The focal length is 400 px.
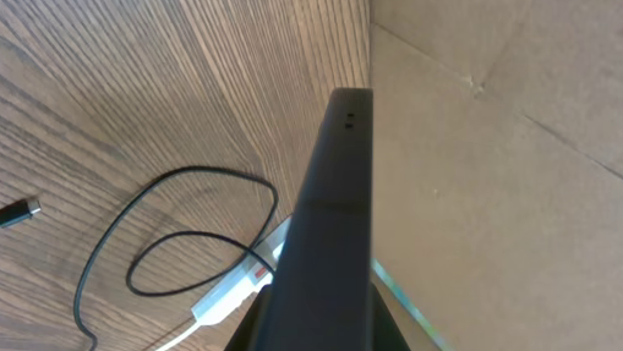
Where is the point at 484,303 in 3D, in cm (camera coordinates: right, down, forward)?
(25.6, 19.1, 60.3)

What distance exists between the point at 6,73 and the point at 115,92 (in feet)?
0.208

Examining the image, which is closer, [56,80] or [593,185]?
[56,80]

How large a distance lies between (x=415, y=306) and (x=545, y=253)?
56.7 centimetres

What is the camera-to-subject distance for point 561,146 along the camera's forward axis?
0.303 metres

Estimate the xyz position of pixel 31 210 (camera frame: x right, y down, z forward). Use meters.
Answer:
(-0.209, 0.027, 0.288)

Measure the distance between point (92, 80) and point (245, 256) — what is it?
0.358 m

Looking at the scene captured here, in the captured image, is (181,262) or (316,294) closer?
(316,294)

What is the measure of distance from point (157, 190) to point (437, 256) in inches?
17.81

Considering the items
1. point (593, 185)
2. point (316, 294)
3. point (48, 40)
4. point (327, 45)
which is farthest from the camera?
point (327, 45)

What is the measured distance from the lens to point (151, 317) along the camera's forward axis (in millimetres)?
518

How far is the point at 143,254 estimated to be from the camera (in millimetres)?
409

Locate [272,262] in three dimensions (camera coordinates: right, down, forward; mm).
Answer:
(-54, 118, 544)

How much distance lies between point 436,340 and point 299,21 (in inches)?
32.96

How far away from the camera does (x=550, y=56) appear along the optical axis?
0.863 feet

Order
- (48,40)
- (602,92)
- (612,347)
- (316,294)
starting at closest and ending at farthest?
(316,294)
(48,40)
(602,92)
(612,347)

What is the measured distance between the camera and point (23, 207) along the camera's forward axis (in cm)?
28.4

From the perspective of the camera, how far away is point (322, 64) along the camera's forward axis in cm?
38.5

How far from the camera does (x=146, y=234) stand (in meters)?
0.395

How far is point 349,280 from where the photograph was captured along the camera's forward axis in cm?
7.1

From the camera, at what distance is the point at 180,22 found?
263 millimetres

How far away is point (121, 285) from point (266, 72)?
28.0 cm

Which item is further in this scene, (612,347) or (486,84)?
(612,347)
